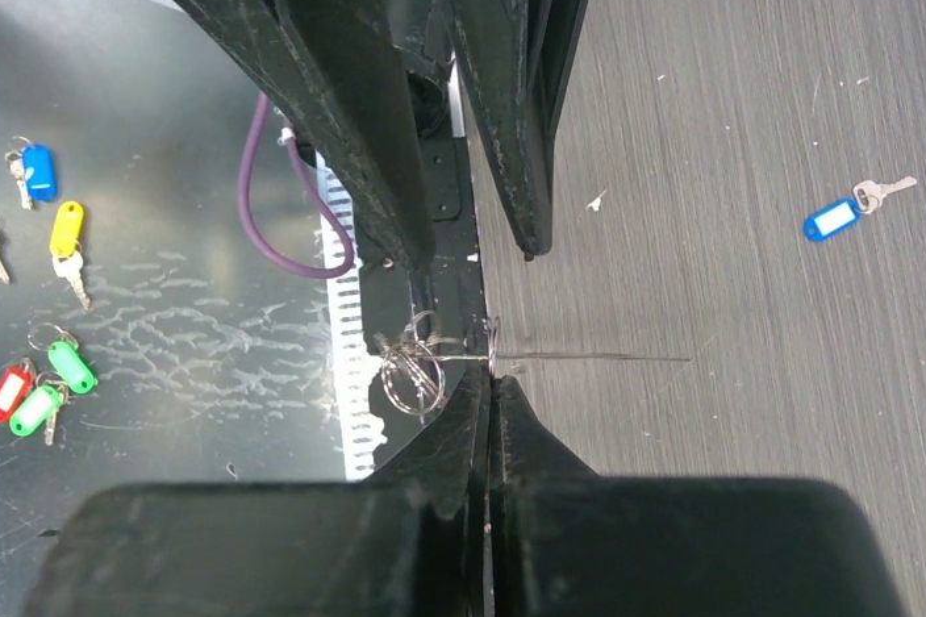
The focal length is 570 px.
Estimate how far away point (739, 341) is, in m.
0.458
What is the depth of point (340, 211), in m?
0.474
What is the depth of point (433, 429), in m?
0.098
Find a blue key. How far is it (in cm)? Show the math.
Position in the image: (34, 155)
Edge pixels: (34, 144), (44, 201)
Size in pixels = √((44 − 34)² + (201 − 144)²) = 58 px
Actual size ≈ 5.0 cm
Depth = focal length × actual size / size in pixels = 570 × 5.0 / 58 = 49.1 cm
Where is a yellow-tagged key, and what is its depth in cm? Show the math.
Position in the image: (69, 215)
Edge pixels: (61, 256), (72, 201)
Size in pixels = √((72 − 61)² + (256 − 201)²) = 56 px
Actual size ≈ 4.8 cm
Depth = focal length × actual size / size in pixels = 570 × 4.8 / 56 = 48.9 cm
